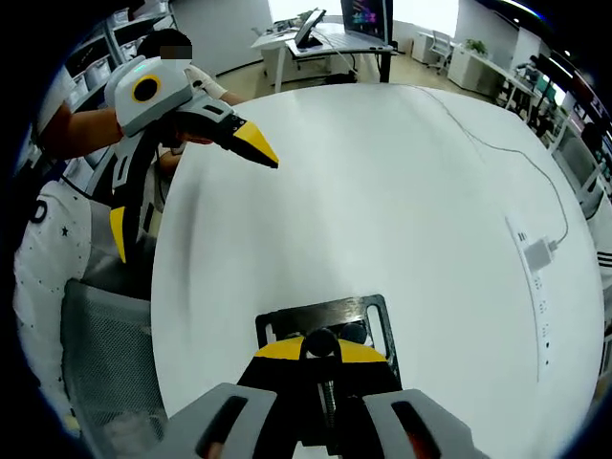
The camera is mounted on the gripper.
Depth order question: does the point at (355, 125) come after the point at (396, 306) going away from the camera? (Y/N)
Y.

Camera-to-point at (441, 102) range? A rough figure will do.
That's 0.36 meters.

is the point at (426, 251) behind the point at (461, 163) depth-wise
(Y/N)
N.

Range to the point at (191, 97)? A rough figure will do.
Close to 0.13 meters.

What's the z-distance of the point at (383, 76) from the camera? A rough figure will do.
Around 0.49 meters.

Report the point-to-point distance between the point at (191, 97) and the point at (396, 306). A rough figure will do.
Roughly 0.30 meters.

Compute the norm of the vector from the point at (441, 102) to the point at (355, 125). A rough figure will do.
My estimate is 0.30 meters.

